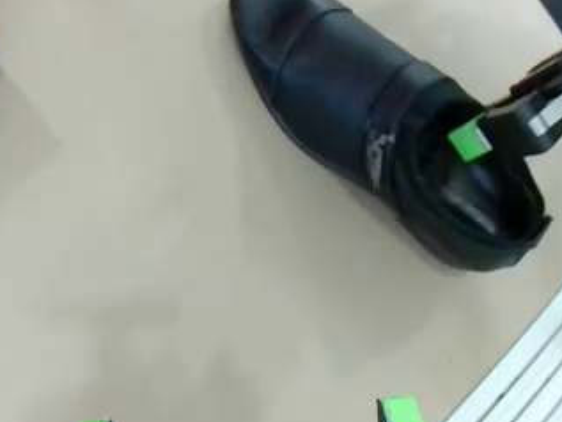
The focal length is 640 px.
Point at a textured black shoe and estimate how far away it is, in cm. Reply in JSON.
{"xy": [367, 109], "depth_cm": 40.1}
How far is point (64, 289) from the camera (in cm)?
41.2
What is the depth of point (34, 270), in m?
0.409
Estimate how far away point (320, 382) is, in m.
0.439
